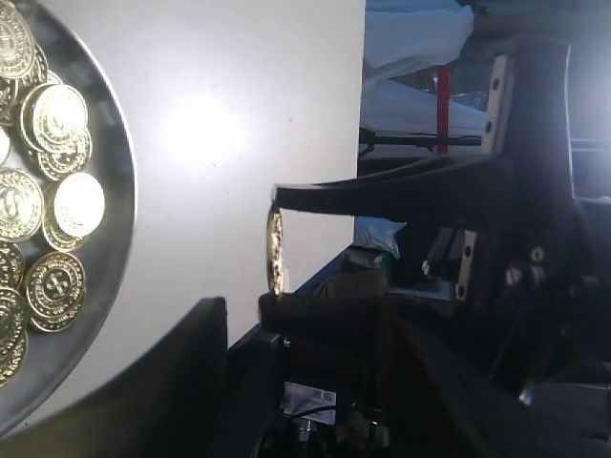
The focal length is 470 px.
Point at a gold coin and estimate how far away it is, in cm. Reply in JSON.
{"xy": [20, 191], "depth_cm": 22.3}
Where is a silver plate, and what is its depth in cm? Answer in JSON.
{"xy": [53, 355], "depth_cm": 24.7}
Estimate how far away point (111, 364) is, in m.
0.30
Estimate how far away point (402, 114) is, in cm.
214.3
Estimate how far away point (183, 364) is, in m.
0.08
